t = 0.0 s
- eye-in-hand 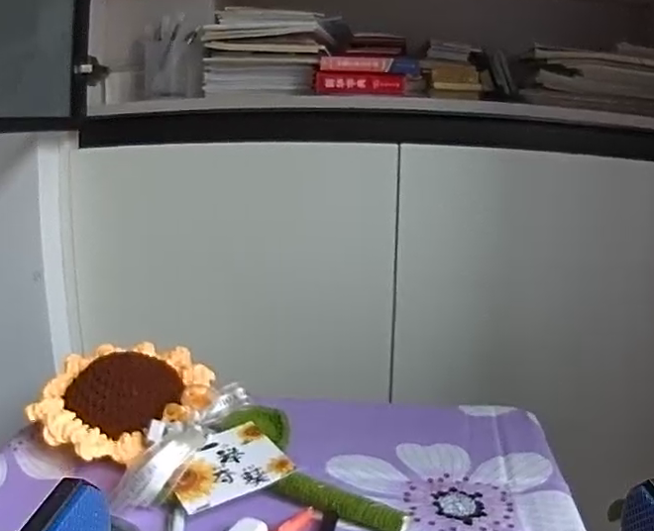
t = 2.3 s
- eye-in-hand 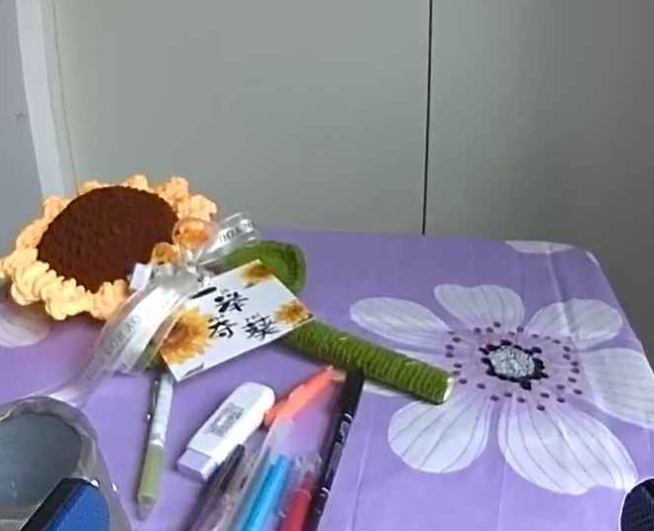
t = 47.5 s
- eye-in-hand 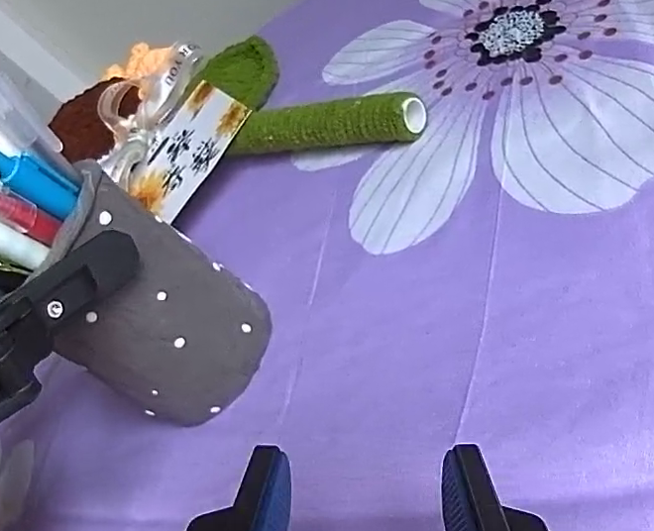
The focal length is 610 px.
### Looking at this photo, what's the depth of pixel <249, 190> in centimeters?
34.2 cm

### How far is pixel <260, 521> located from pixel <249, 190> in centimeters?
26.4 cm

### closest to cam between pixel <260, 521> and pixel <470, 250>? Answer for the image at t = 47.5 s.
pixel <260, 521>

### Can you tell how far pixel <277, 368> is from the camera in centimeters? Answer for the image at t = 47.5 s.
23.7 cm

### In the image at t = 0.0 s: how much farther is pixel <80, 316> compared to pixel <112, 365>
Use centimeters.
36.3 cm

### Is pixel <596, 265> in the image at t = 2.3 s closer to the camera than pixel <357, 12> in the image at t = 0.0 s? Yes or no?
yes

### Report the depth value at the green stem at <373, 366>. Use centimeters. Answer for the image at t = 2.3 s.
40.4 cm

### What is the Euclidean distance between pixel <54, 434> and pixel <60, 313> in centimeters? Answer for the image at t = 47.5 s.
20.5 cm

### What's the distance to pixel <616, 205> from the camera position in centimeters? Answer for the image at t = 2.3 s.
78.5 cm

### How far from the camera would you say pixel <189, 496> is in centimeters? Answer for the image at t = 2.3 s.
32.2 cm

